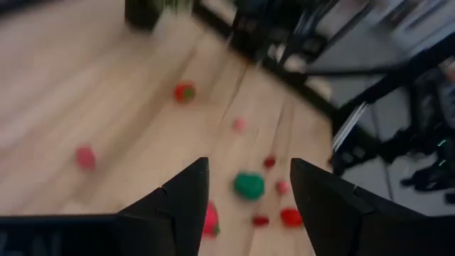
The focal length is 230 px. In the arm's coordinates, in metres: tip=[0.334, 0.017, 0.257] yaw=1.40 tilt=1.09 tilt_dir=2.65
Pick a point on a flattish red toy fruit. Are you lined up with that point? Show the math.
Flattish red toy fruit: pixel (185, 91)
Spot straight below the gripper: (129, 253)
Gap right in the image ≈ 0.030 m
Gap up in the image ≈ 0.285 m
Image right, in the arm's axes = (cos(yaw), sin(yaw)) = (cos(1.40), sin(1.40)) = (0.170, 0.985)
Image up, in the arm's axes = (-sin(yaw), cos(yaw)) = (-0.985, 0.170)
Move = gap right · image right + gap up · image up = 0.030 · (0.170, 0.985) + 0.285 · (-0.985, 0.170) = (-0.276, 0.078) m
New position = tip + move = (0.334, 0.017) + (-0.276, 0.078) = (0.058, 0.095) m
Length of the move = √((-0.276)² + 0.078²) = 0.287 m
Lined up (within 0.02 m)? 0.287 ≥ 0.02, so no
